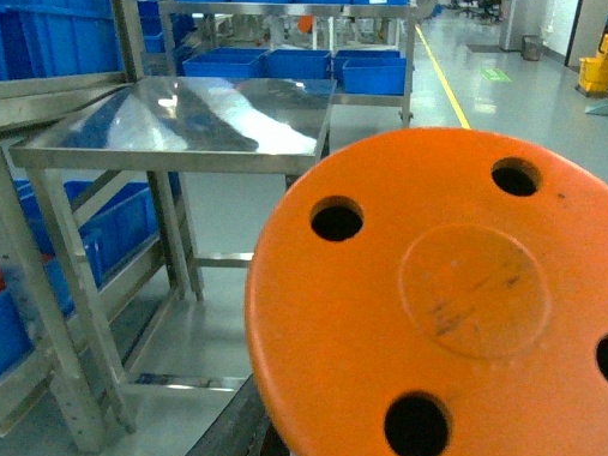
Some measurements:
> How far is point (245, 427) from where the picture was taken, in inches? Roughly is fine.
approximately 3 inches
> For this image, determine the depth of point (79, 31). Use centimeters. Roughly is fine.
approximately 124 centimeters
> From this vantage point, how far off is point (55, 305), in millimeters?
approximately 1023 millimeters
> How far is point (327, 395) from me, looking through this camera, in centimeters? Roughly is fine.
approximately 7 centimeters
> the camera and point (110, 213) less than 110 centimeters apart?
nope
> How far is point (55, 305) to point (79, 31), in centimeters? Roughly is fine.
approximately 67 centimeters
